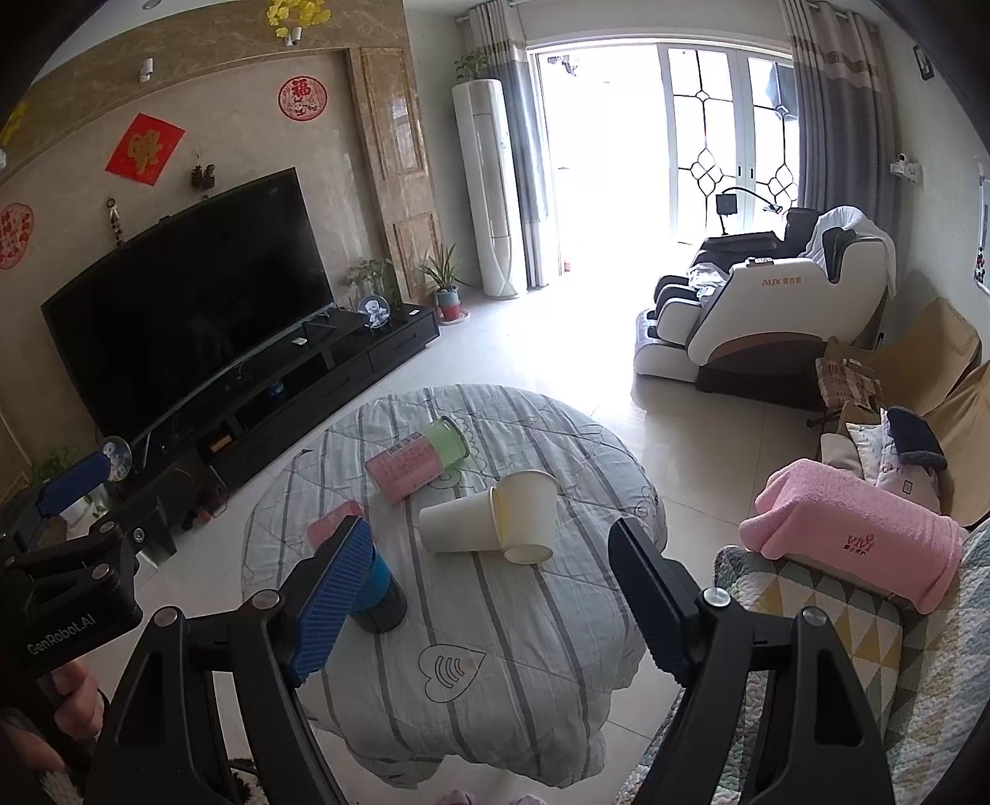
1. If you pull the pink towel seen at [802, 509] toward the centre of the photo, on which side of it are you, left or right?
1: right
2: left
2
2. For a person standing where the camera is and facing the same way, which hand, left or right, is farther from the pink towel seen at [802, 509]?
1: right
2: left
2
